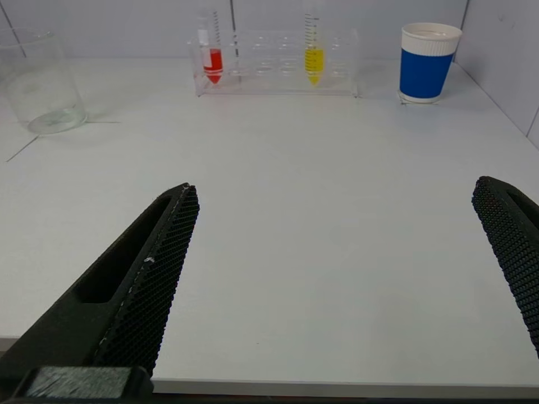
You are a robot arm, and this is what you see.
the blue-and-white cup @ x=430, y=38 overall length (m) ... 0.11
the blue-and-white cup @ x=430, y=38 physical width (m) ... 0.06
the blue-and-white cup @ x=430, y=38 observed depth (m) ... 0.45
